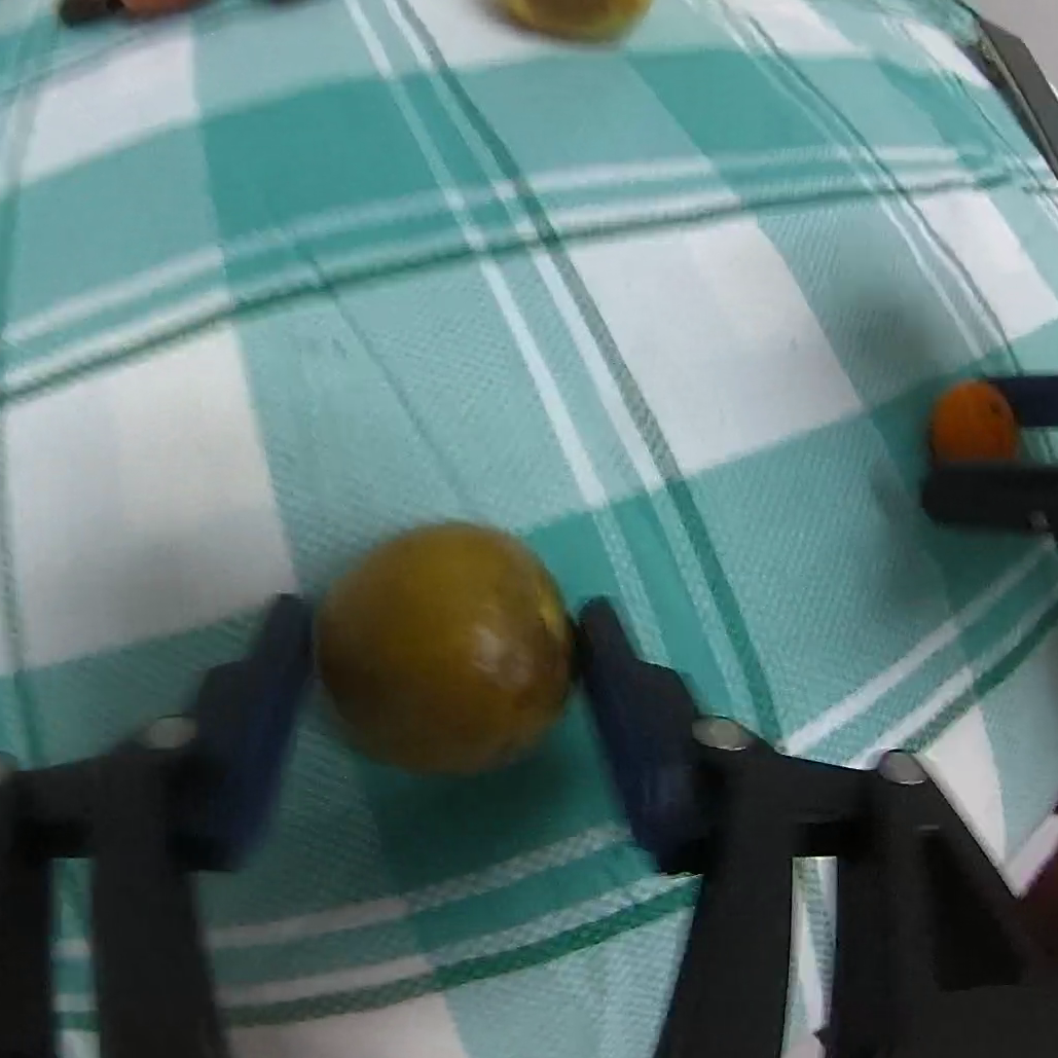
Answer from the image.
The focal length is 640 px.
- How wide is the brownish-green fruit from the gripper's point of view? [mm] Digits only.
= 44
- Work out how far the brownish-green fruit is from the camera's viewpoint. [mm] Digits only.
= 95
